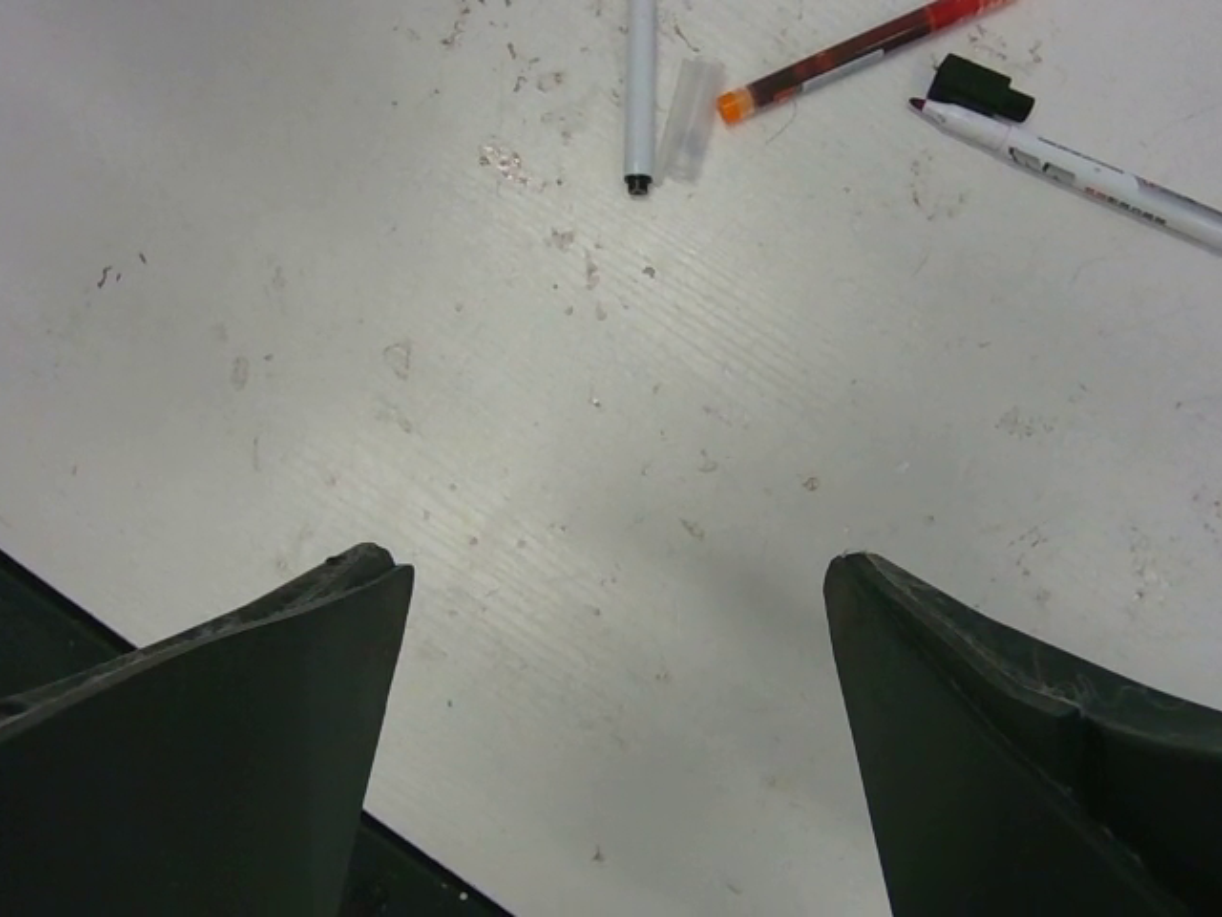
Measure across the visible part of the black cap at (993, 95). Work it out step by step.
Real span ≈ 3.4 cm
Endpoints: (937, 75), (1032, 110)
Span in pixels = sqrt((1032 - 937)^2 + (110 - 75)^2) = 101 px
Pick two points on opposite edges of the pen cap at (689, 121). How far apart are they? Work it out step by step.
Real span ≈ 4.1 cm
Endpoints: (676, 178), (705, 60)
Span in pixels = sqrt((705 - 676)^2 + (178 - 60)^2) = 122 px
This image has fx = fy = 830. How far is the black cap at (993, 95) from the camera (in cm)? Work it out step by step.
Depth = focal length * real span / span in pixels = 830 * 3.4 / 101 = 27.9 cm
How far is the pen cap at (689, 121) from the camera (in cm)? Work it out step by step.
Depth = focal length * real span / span in pixels = 830 * 4.1 / 122 = 27.9 cm
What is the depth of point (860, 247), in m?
0.291
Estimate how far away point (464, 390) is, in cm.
29.9
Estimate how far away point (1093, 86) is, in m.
0.285
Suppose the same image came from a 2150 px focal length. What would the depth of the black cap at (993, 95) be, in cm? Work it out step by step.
Depth = focal length * real span / span in pixels = 2150 * 3.4 / 101 = 72.4 cm
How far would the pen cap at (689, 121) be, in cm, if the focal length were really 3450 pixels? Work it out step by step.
Depth = focal length * real span / span in pixels = 3450 * 4.1 / 122 = 115.9 cm
